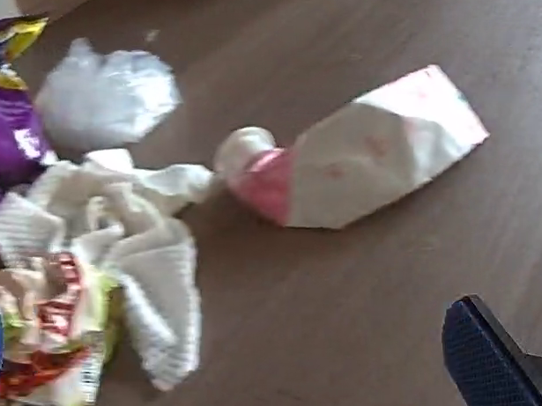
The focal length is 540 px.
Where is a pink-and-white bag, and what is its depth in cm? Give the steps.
Location: (379, 153)
Opposite edges: (337, 110), (372, 213)
Span in pixels = sqrt((372 - 337)^2 + (213 - 110)^2) = 109 px
Physical span ≈ 4.9 cm
Distance from the camera = focal length * physical span / span in pixels = 540 * 4.9 / 109 = 24.3 cm
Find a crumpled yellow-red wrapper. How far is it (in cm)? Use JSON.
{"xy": [48, 362], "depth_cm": 16.4}
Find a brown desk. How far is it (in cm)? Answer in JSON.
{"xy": [305, 405], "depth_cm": 18.3}
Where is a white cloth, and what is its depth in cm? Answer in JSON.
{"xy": [117, 245], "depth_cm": 22.9}
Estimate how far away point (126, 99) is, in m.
0.284
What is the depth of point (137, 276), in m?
0.223
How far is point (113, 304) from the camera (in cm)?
20.2
